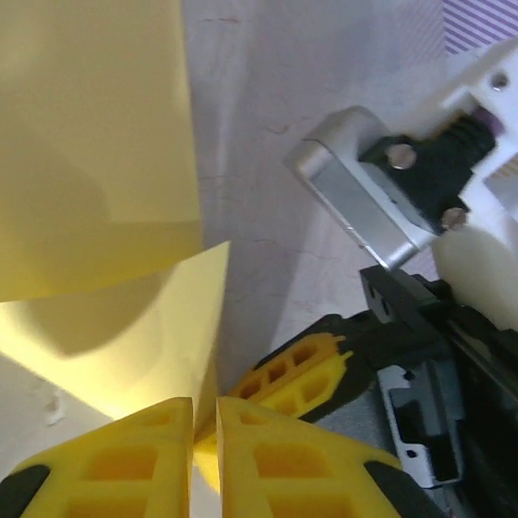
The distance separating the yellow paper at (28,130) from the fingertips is 8.2cm.
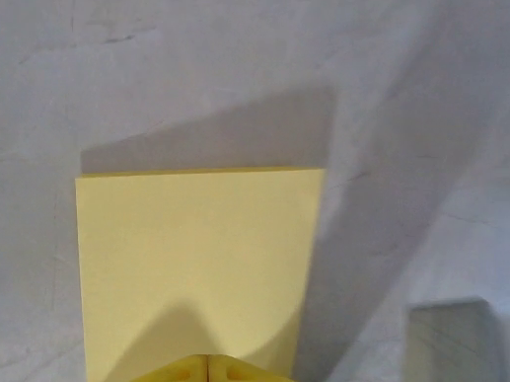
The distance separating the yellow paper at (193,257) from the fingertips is 5.4cm.
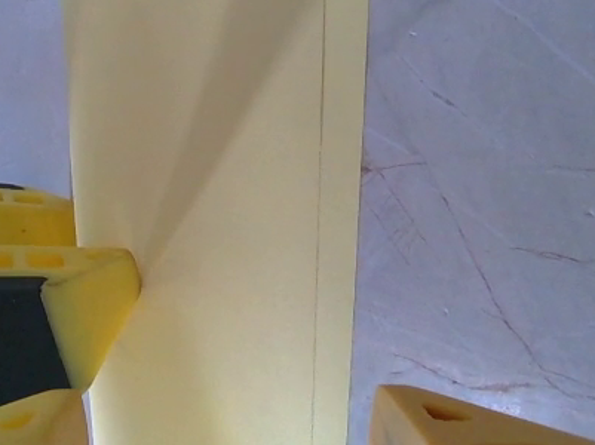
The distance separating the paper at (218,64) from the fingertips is 9.5cm.
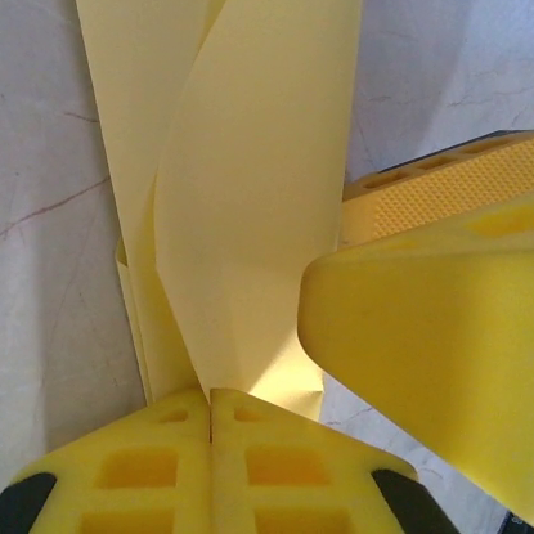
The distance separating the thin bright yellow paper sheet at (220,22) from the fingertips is 7.0cm.
